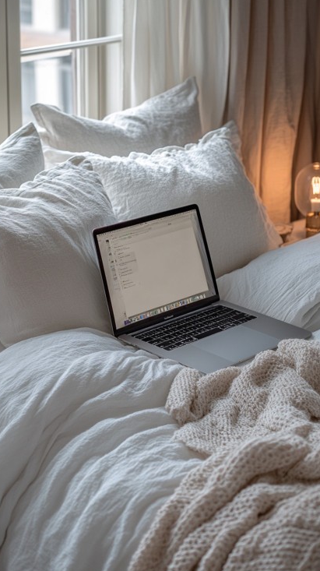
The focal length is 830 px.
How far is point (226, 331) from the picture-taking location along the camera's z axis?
1786 millimetres

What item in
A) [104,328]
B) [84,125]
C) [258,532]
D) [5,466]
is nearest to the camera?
[258,532]

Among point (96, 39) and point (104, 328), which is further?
point (96, 39)

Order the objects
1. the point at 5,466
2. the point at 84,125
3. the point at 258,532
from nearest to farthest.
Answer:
1. the point at 258,532
2. the point at 5,466
3. the point at 84,125

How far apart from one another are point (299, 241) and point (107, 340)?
2.41ft

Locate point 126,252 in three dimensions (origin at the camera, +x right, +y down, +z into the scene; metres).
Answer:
(-0.07, -0.07, 1.79)

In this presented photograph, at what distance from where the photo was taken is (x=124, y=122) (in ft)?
7.56

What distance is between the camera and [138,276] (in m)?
1.81

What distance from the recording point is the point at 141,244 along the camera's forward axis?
183 cm

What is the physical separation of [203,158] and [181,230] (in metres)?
0.36

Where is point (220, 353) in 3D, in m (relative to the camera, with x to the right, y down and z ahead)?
(0.12, 0.14, 1.67)

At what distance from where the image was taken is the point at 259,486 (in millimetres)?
1131

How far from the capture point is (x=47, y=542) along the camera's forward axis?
3.90 ft

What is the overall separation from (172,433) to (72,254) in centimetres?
52

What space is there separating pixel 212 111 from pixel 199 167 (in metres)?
0.53

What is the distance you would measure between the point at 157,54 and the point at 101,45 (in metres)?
0.17

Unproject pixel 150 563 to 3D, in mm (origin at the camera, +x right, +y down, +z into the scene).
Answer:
(-12, 364, 1088)

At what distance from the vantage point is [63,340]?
1519 mm

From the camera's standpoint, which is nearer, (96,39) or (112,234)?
(112,234)

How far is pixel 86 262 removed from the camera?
1.74 meters

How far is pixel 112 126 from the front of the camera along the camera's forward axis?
2.25 metres

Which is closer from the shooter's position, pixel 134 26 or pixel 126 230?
pixel 126 230

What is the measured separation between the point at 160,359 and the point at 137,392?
0.58ft
